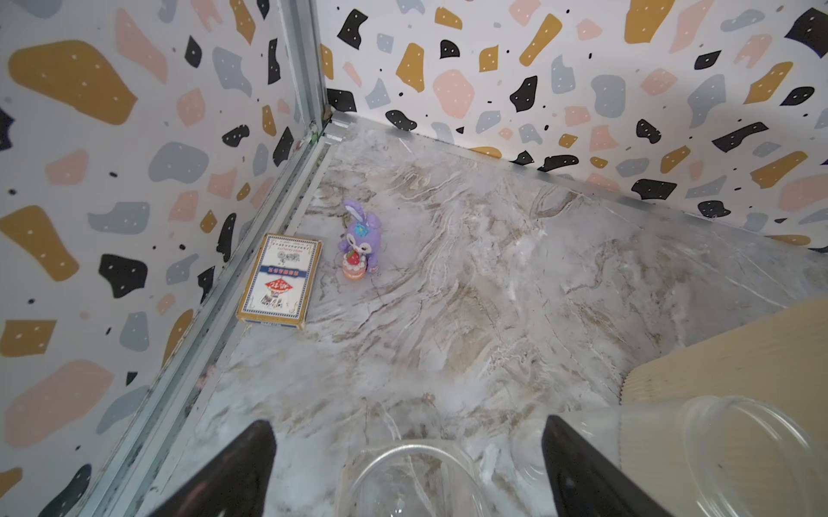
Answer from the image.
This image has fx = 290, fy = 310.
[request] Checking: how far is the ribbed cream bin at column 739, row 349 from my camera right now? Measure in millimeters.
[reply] 200 millimeters.
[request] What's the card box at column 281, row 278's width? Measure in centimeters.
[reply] 5.9 centimeters.
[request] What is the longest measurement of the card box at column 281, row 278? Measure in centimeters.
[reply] 8.8 centimeters.
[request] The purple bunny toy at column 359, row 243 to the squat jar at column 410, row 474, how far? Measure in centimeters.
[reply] 19.8 centimeters.
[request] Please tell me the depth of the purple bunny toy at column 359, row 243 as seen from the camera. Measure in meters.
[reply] 0.291 meters.
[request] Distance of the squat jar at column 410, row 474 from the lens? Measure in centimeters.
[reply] 24.5 centimeters.
